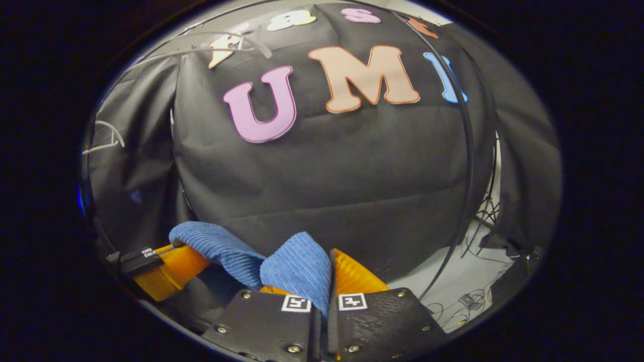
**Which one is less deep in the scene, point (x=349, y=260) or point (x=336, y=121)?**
point (x=349, y=260)

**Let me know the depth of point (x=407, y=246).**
607 millimetres

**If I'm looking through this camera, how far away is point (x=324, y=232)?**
570 millimetres

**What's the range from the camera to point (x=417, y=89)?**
391 millimetres

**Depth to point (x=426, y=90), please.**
387 millimetres

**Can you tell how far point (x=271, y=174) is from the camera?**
520 millimetres

